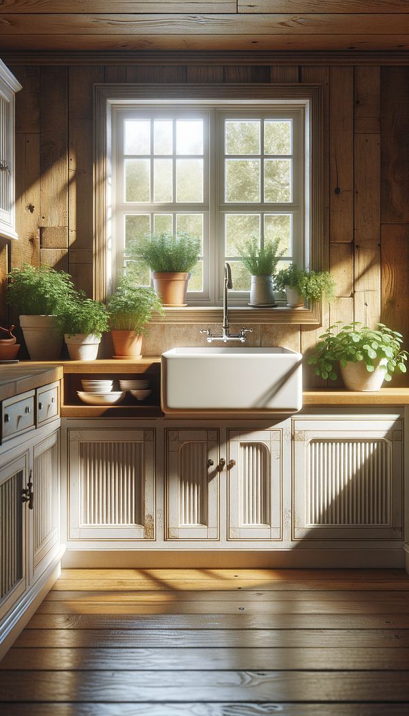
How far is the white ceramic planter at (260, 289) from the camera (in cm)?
310.9
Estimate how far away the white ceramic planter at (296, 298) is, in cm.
309.2
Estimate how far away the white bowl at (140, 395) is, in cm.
273.8
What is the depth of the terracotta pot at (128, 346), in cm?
294.5
